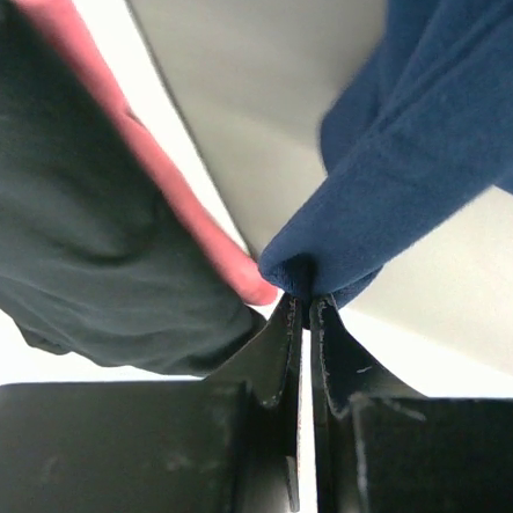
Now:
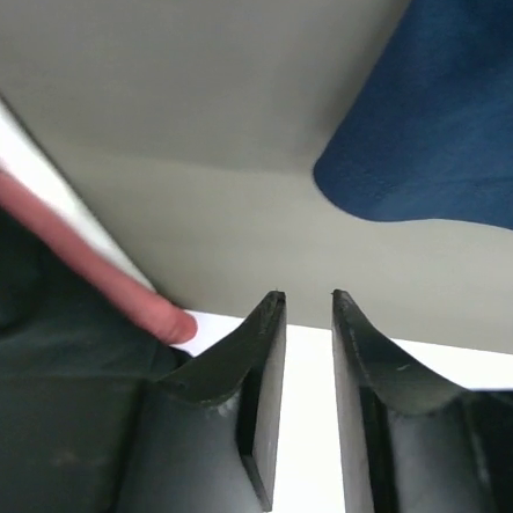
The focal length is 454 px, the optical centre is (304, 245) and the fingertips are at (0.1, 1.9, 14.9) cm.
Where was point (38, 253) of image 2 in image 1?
[155, 201]
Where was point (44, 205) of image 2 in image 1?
[168, 159]
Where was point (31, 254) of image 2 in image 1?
[149, 201]
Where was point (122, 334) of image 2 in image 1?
[209, 286]
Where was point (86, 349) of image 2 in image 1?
[176, 293]
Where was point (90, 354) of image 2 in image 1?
[179, 299]
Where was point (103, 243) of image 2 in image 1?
[210, 200]
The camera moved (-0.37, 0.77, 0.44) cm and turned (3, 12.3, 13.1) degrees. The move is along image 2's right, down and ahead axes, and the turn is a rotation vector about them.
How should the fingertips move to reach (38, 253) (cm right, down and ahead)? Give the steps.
In image 1: (155, 201)
Lens distortion: small
Corrected for the turn = (155, 201) rotated by (-3, -12.3, -13.1) degrees = (34, 272)
Parallax in y = 272 - 253 = 19 px
Pixels from centre = 272 - 245 = 27 px
Depth = (focal length * move down - pixels from centre * move ahead) / parallax = (454 * 0.77 - 27 * 0.44) / 19 = (349.58 - 11.88) / 19 = 337.7 / 19 = 17.8 cm
Right of the camera = (x - centre x) * depth / focal length = (38 - 304) * 17.8 / 454 = -10.4 cm
Down from the camera = (y - centre y) * depth / focal length = (253 - 245) * 17.8 / 454 = 0.3 cm
Offset = (right, down, depth) - fingertips = (-10.4, 0.3, 17.8) - (0.1, 1.9, 14.9) = (-10.5, -1.6, 2.9) cm
Between the fingers? no
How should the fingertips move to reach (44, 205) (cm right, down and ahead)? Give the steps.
In image 1: (168, 159)
Lens distortion: small
Corrected for the turn = (168, 159) rotated by (-3, -12.3, -13.1) degrees = (39, 224)
Parallax in y = 224 - 205 = 19 px
Pixels from centre = 224 - 245 = -21 px
Depth = (focal length * move down - pixels from centre * move ahead) / parallax = (454 * 0.77 - (-21) * 0.44) / 19 = (349.58 - (-9.24)) / 19 = 358.82 / 19 = 18.9 cm
Right of the camera: about -11.0 cm
Down from the camera: about -1.7 cm
Offset = (right, down, depth) - fingertips = (-11.0, -1.7, 18.9) - (0.1, 1.9, 14.9) = (-11.1, -3.6, 4.0) cm
Between the fingers? no
